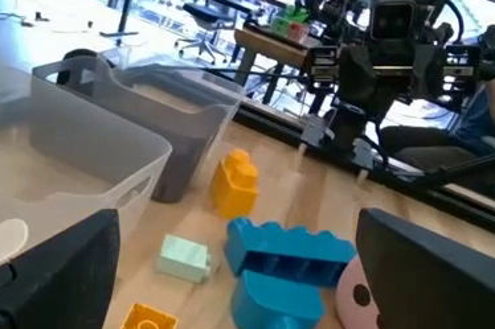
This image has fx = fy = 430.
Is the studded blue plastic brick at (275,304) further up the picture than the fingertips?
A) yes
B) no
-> B) no
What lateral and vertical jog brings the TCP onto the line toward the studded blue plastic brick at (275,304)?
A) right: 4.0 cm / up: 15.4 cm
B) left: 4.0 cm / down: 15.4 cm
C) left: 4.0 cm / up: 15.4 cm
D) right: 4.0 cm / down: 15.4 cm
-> D) right: 4.0 cm / down: 15.4 cm
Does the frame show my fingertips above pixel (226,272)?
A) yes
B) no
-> A) yes
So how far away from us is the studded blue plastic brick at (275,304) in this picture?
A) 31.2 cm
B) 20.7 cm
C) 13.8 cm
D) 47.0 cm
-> A) 31.2 cm
